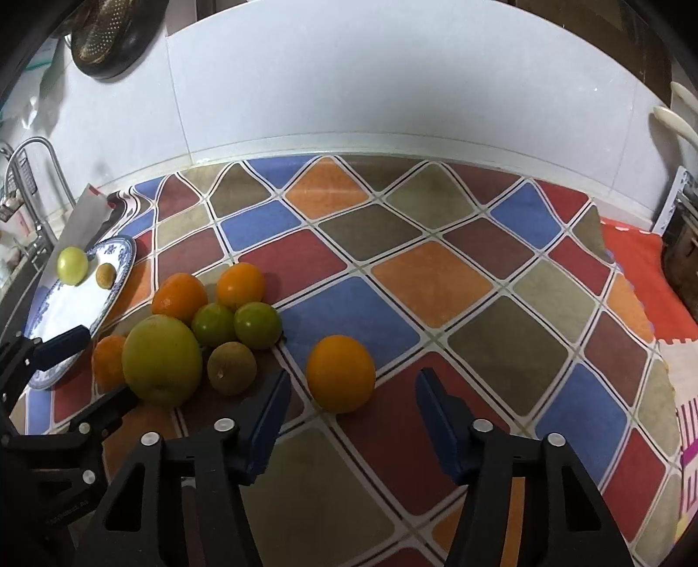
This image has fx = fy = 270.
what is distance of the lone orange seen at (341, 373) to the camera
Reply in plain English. The photo places the lone orange seen at (341, 373) at a depth of 4.5 in.
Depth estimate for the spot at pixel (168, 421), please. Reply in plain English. The camera sees the spot at pixel (168, 421) at a depth of 4.7 in.
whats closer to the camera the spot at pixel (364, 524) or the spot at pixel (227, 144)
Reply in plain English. Depth-wise, of the spot at pixel (364, 524) and the spot at pixel (227, 144), the nearer is the spot at pixel (364, 524).
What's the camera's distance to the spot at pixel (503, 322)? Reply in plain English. The z-distance from the camera to the spot at pixel (503, 322) is 6.3 in.
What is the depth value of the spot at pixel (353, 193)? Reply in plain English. Seen from the camera, the spot at pixel (353, 193) lies at a depth of 10.3 in.
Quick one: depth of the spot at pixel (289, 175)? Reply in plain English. Relative to the camera, the spot at pixel (289, 175) sits at a depth of 10.4 in.
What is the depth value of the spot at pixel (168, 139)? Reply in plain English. The z-distance from the camera to the spot at pixel (168, 139) is 10.2 in.
